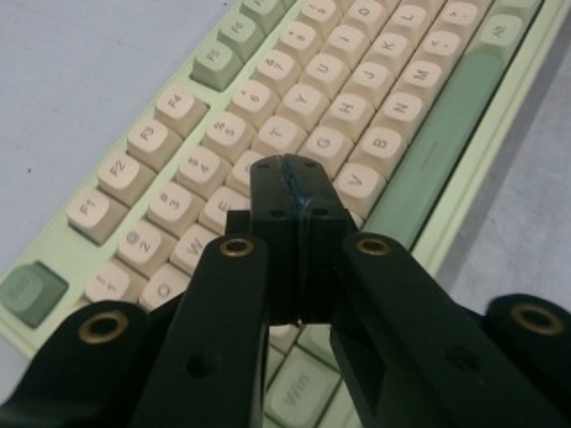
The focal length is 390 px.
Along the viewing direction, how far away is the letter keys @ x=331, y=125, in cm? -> 16.0 centimeters
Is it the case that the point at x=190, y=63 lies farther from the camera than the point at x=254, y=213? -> Yes
